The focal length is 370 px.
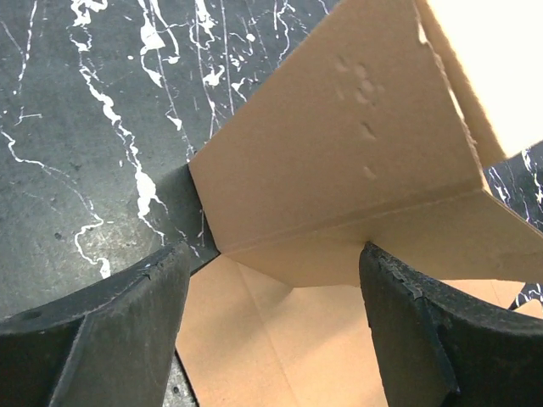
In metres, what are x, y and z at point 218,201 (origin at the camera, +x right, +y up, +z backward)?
(-0.031, 0.001, -0.216)

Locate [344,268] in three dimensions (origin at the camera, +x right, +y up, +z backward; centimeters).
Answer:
(3.8, -3.3, -18.7)

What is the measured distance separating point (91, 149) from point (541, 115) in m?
0.216

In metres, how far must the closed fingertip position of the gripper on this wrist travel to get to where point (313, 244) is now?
0.026

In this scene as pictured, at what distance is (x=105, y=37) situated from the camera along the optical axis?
0.236 metres

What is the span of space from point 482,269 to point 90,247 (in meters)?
0.193

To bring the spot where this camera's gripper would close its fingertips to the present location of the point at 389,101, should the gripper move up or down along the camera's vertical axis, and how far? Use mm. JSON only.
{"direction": "up", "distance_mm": 48}

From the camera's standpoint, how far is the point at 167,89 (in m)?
0.249

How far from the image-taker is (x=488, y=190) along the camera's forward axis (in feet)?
0.299

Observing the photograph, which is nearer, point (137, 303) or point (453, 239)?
point (137, 303)

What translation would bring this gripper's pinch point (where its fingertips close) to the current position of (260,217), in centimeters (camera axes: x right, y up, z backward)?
(-0.6, 1.2, -3.5)

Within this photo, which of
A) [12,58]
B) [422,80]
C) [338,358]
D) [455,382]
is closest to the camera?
[455,382]

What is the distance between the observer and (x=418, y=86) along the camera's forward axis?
9.5 cm

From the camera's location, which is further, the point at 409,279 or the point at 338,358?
the point at 338,358

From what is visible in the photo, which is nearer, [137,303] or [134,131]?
[137,303]

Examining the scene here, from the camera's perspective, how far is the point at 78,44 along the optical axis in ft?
0.745

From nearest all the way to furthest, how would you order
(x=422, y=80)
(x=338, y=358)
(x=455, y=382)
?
(x=455, y=382) → (x=422, y=80) → (x=338, y=358)

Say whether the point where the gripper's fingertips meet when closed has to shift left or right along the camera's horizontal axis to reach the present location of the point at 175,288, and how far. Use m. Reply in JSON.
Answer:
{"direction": "left", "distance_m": 0.035}

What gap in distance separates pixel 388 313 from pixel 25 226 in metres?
0.184

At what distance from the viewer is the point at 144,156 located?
231mm

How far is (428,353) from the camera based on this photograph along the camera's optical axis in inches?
3.24

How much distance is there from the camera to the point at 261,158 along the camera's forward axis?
0.165 meters

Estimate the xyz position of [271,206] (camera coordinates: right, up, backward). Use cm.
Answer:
(0.0, -0.1, -17.2)

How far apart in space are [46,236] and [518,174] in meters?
0.499

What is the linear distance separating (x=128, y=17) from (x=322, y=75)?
0.619 feet

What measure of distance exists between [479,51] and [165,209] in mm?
186

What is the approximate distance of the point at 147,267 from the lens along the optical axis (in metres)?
0.115
